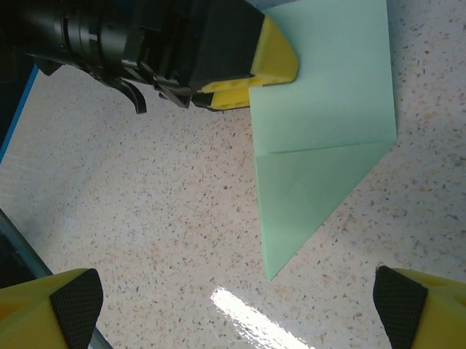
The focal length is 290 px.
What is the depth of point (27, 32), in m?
0.186
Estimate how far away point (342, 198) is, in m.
0.193
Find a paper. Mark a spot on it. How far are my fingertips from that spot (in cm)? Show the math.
Where the fingertips would meet: pixel (238, 283), depth ≈ 9.3 cm
Paper: pixel (324, 127), depth ≈ 19.3 cm
Forward = object depth − fingertip depth = 19.3 − 9.3 = 10.0 cm
Right of the fingertips ≈ 6.0 cm
Down from the fingertips ≈ -6.9 cm
Straight-line distance = √(forward² + right² + down²) = √(10.0² + 6.0² + (-6.9)²) = 13.6 cm
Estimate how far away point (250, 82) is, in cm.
17.9
